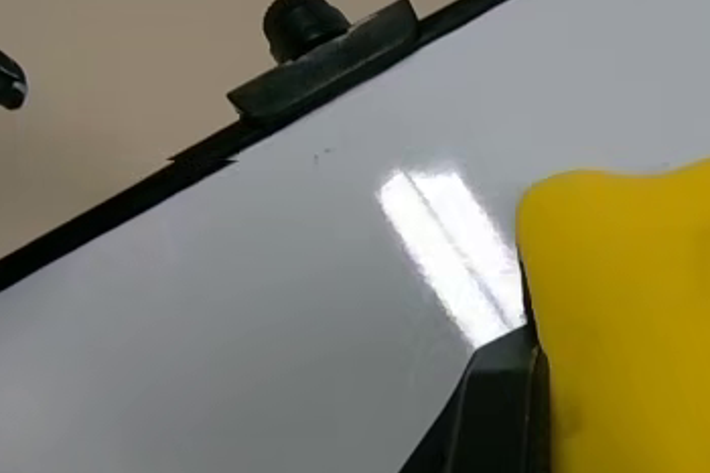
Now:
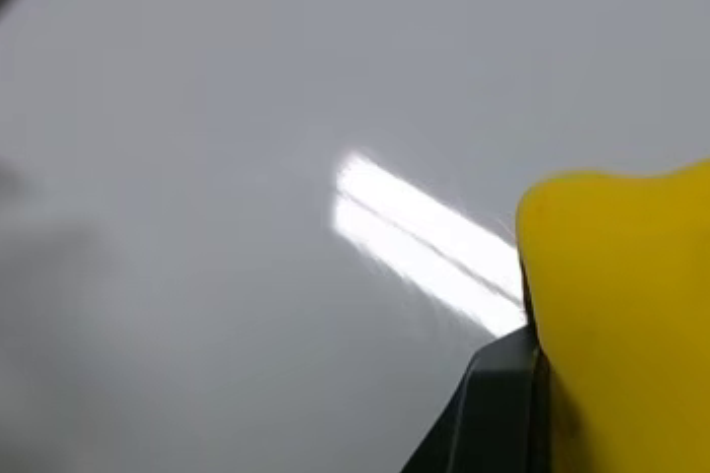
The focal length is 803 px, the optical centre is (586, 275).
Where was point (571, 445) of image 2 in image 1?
moved
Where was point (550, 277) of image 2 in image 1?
moved
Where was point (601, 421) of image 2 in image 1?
moved
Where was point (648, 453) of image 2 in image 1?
moved
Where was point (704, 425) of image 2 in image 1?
moved
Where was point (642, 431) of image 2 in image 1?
moved
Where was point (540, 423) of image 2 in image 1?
on the gripper
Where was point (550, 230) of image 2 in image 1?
moved
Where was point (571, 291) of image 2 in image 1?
moved
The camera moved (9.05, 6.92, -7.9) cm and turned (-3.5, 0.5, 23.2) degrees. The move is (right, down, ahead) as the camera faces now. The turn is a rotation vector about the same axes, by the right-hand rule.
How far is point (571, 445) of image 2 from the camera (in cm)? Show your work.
Match in image 1: it moved, so can't triangulate
Depth by eye ≈ 8.8 cm
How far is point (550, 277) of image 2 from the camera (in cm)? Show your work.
Match in image 1: it moved, so can't triangulate
Depth by eye ≈ 9.4 cm
